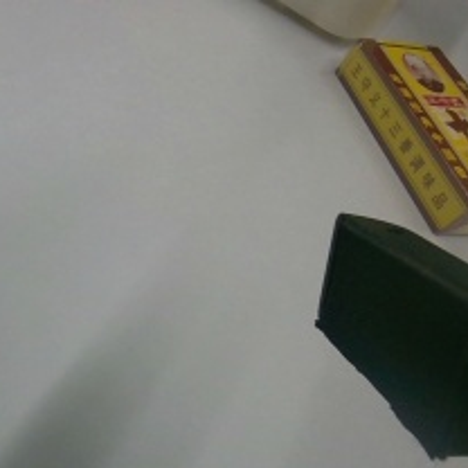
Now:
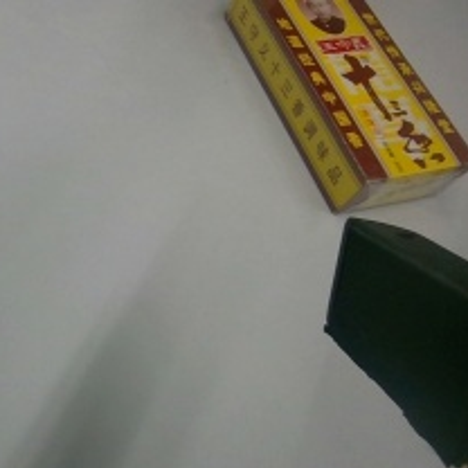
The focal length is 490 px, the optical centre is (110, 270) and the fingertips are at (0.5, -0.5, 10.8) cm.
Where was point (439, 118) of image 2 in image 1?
out of view
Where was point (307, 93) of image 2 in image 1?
[416, 133]
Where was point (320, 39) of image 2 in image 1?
[425, 94]
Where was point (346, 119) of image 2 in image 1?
[452, 156]
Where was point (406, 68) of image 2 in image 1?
out of view
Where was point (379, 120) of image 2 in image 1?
out of view
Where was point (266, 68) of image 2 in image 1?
[375, 113]
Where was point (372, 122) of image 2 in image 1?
out of view
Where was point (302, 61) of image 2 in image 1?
[413, 108]
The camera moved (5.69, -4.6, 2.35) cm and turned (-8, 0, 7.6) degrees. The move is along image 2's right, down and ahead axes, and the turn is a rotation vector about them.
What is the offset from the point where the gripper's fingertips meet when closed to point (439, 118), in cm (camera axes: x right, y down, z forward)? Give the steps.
Match in image 1: out of view, so can't triangulate
Depth ≈ 20.5 cm
Right of the camera ≈ 13.9 cm
Down from the camera ≈ -6.5 cm
From the fingertips = (right, down, depth) − fingertips = (13.9, -6.5, 20.5) − (0.5, -0.5, 10.8) = (13.4, -6.0, 9.7) cm
Is that point where the fingertips would close? no
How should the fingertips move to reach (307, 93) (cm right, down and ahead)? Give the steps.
Match in image 1: (416, 133)
Lens distortion: small
Corrected for the turn = (416, 133) rotated by (8, 0, -7.6) degrees = (407, 13)
Disparity in x = 407 − 307 = 100 px
Pixels from centre = 407 − 110 = 297 px
Depth = (focal length × move right − pixels from centre × move ahead) / disparity = (490 × 5.69 − 297 × 2.35) / 100 = (2788.1 − 697.95) / 100 = 2090.15 / 100 = 20.9 cm
Right of the camera = (x − centre x) × depth / focal length = (307 − 110) × 20.9 / 490 = 8.4 cm
Down from the camera = (y − centre y) × depth / focal length = (93 − 270) × 20.9 / 490 = -7.5 cm
From the fingertips = (right, down, depth) − fingertips = (8.4, -7.5, 20.9) − (0.5, -0.5, 10.8) = (7.9, -7.0, 10.1) cm
Is that point where the fingertips would close? no
